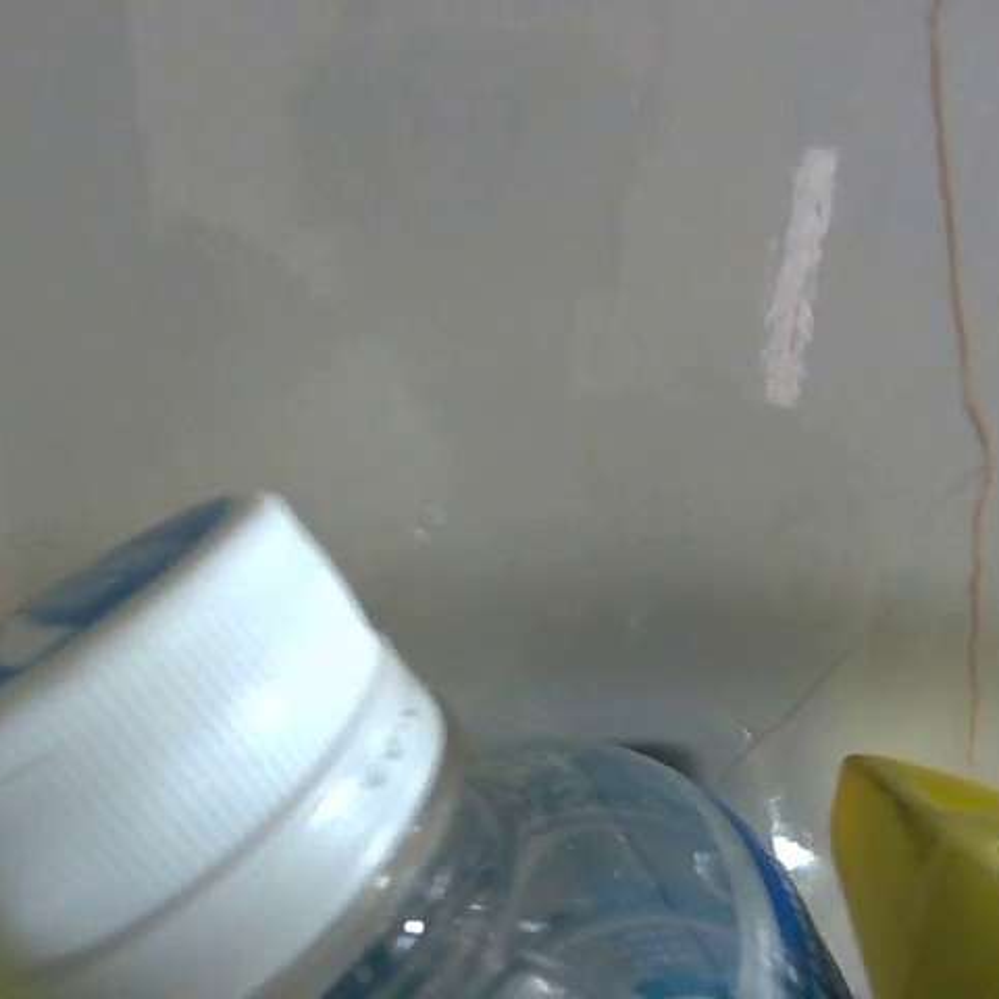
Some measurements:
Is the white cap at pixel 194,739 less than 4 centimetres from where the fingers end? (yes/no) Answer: No.
